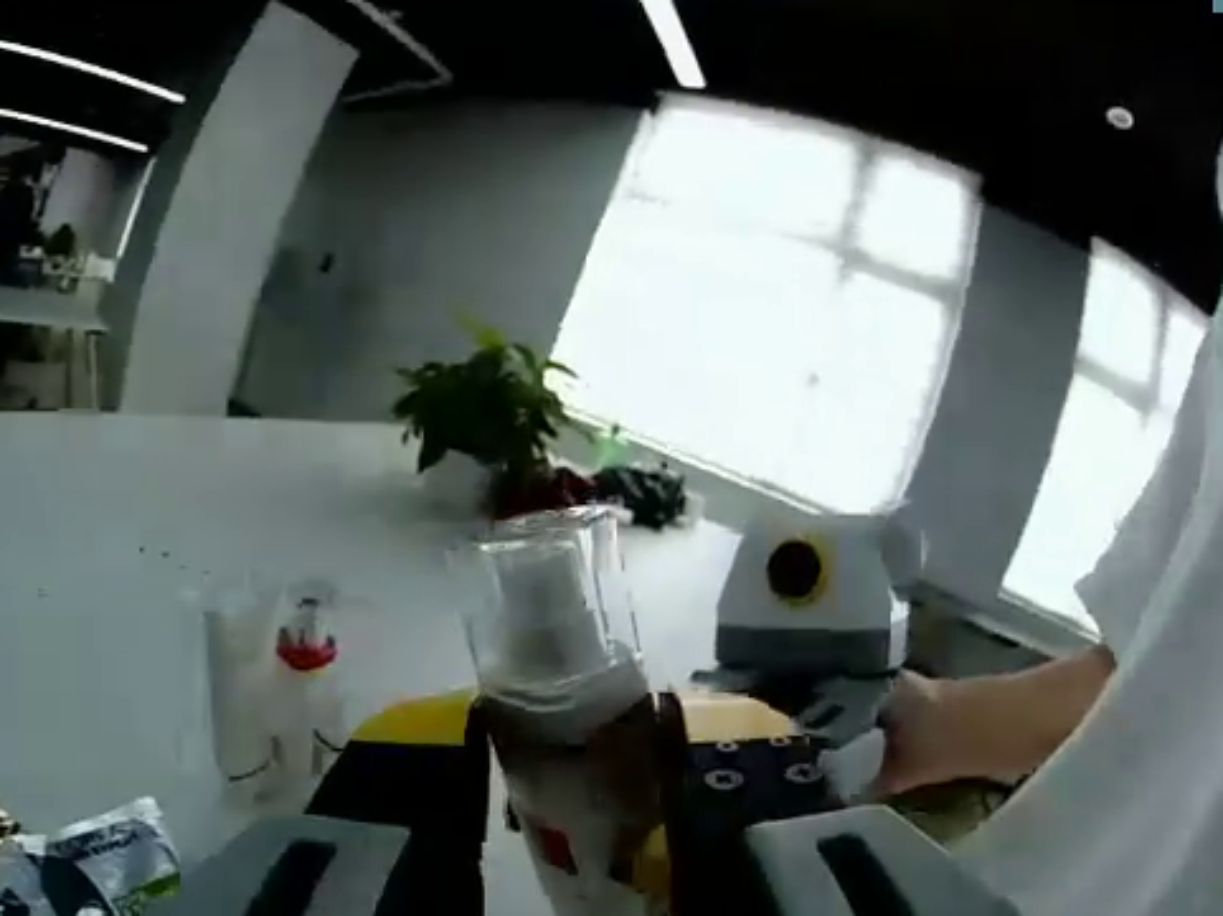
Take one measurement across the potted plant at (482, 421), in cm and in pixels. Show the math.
Actual size ≈ 31.6 cm
Edge pixels: (406, 429), (565, 413)
Size in pixels = √((565 − 406)² + (429 − 413)²) = 160 px
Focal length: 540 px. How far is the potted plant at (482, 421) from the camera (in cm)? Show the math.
Distance = focal length × actual size ÷ size in pixels = 540 × 31.6 ÷ 160 = 106.7 cm
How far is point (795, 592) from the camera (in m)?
0.192
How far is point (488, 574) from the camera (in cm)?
10.3
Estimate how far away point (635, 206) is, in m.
2.360
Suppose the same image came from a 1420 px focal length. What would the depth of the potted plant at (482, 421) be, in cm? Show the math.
Distance = focal length × actual size ÷ size in pixels = 1420 × 31.6 ÷ 160 = 280.4 cm
